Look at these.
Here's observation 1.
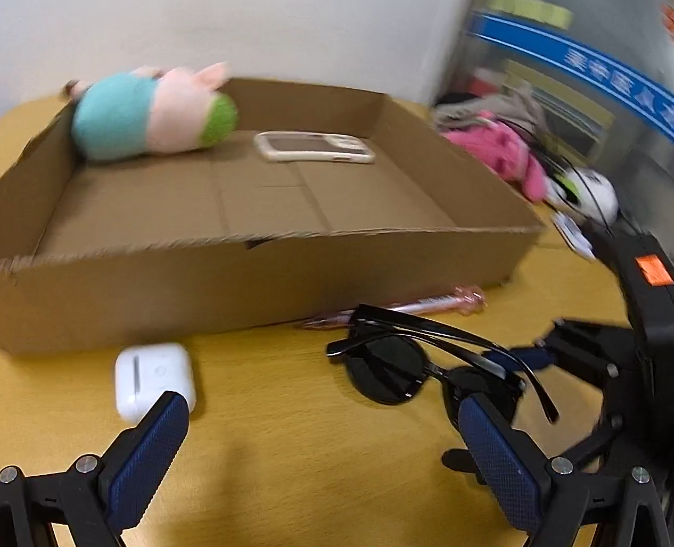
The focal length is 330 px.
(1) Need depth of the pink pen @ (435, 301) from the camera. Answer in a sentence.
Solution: The pink pen @ (435, 301) sits about 24.7 cm away.
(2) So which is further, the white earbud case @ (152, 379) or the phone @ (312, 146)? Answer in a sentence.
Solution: The phone is the more distant one.
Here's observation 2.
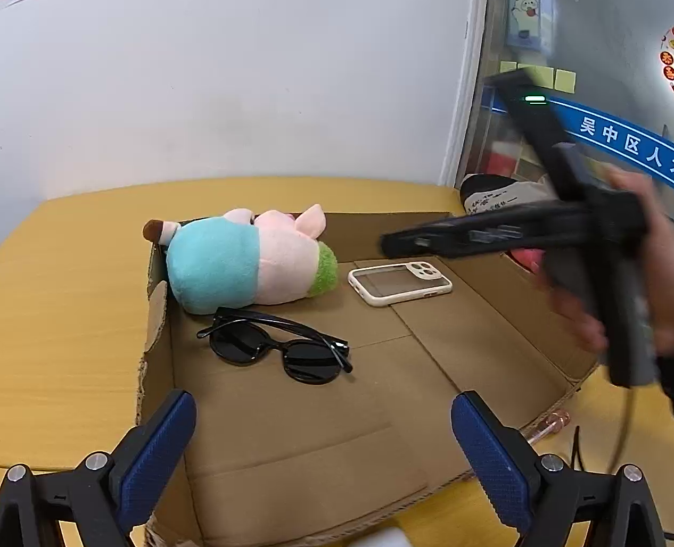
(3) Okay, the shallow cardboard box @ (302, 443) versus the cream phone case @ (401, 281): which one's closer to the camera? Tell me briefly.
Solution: The shallow cardboard box, it seems.
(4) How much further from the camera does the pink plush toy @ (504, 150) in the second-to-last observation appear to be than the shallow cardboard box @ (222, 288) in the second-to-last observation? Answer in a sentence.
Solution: The pink plush toy @ (504, 150) in the second-to-last observation is 36.0 cm farther back.
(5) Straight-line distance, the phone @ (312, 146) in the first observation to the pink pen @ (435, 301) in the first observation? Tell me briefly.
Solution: Roughly 26.9 cm in a straight line.
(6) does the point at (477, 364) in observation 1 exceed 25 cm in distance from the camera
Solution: nope
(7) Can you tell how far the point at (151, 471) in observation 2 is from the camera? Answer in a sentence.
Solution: The point at (151, 471) in observation 2 sits about 6.7 cm away.
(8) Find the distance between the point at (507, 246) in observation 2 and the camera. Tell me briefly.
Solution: Roughly 15.1 cm from the viewpoint.
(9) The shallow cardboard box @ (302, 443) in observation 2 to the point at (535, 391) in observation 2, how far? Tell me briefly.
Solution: 26.8 cm
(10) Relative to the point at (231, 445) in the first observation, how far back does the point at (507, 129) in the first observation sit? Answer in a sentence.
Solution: The gap is 37.9 cm.
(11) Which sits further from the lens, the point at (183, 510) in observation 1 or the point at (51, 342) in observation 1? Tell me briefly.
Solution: Looks like the point at (51, 342) in observation 1.
